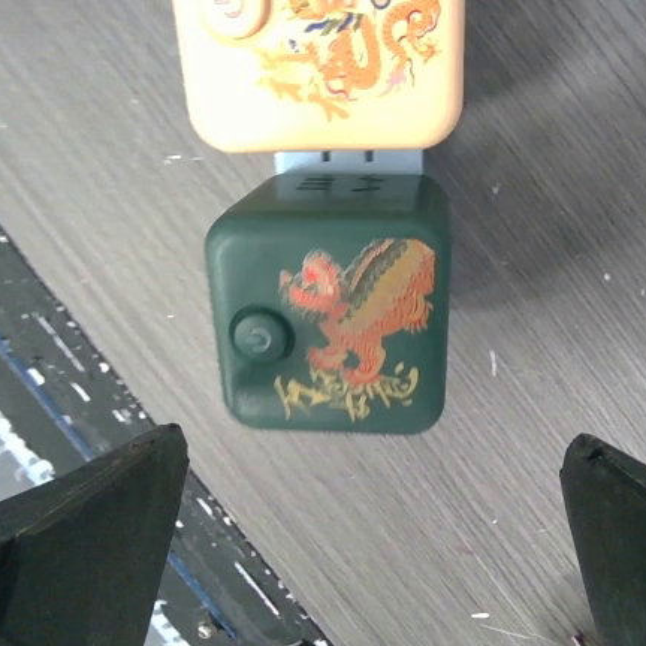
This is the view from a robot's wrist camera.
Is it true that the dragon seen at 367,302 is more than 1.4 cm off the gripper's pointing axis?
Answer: yep
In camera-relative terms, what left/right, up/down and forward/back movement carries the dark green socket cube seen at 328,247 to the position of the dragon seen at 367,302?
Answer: right by 0.8 cm, then down by 1.2 cm, then forward by 0.3 cm
